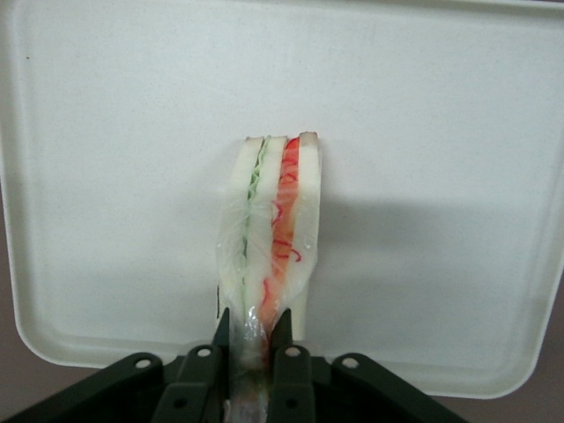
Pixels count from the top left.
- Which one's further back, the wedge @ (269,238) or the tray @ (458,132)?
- The tray.
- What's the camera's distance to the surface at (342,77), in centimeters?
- Roughly 21.3 centimeters.
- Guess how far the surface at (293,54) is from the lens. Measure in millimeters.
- Roughly 211 millimeters.
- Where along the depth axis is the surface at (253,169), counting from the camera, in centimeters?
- Roughly 18.0 centimeters.
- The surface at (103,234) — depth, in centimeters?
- Roughly 24.1 centimeters.
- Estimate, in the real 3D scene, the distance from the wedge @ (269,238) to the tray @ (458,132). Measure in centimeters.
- Roughly 15.1 centimeters.
